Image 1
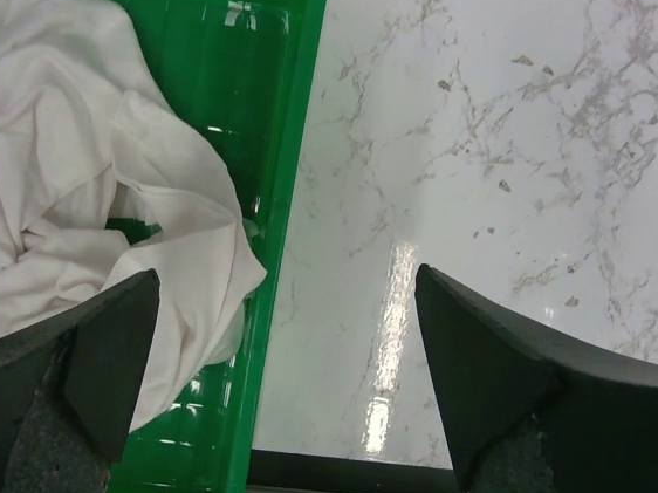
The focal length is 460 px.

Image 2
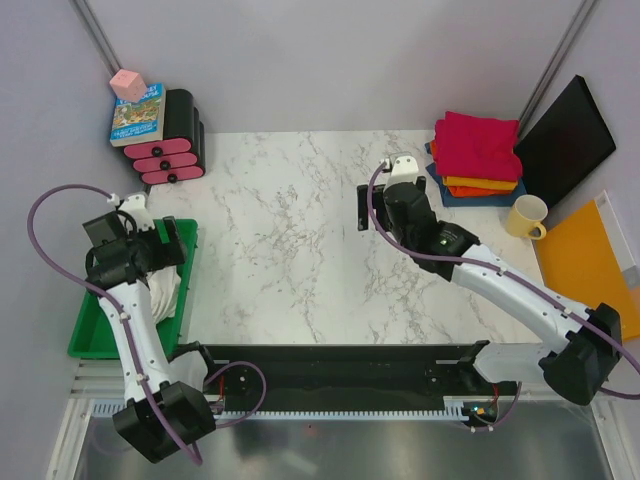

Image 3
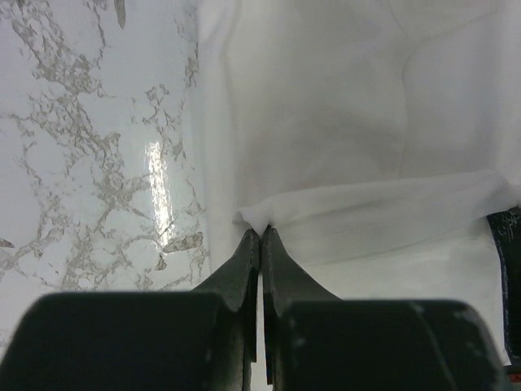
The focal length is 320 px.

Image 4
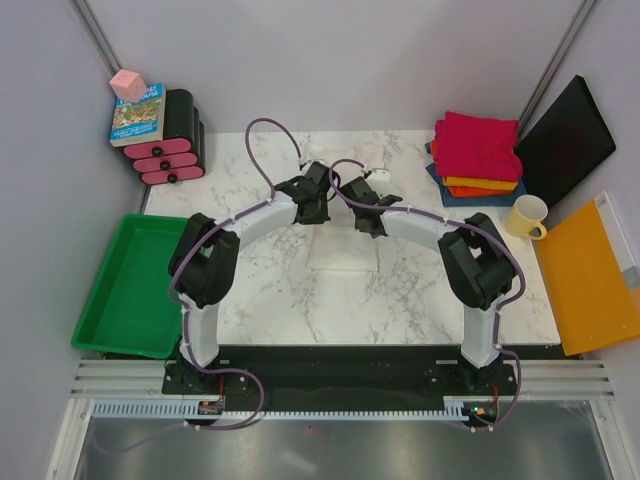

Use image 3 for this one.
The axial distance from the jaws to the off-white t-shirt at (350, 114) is seventy-three millimetres.
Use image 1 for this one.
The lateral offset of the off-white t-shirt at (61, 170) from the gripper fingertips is one hundred twenty-five millimetres left.
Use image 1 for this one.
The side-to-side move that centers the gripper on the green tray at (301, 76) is eight millimetres right.
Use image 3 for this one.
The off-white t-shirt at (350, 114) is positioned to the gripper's right.
